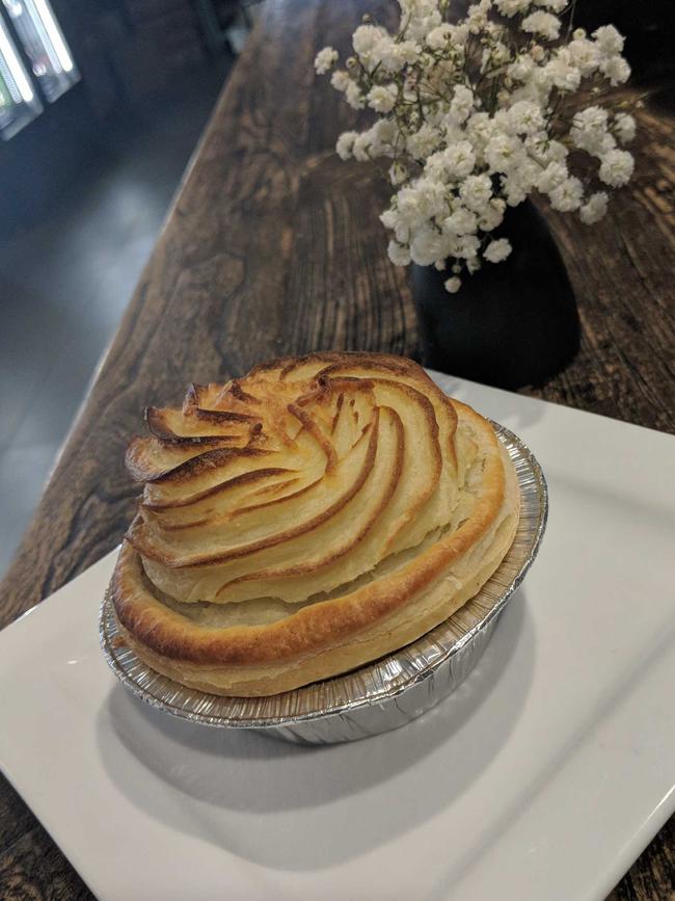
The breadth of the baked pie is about 4.7 in.
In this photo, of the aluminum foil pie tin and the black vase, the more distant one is the black vase.
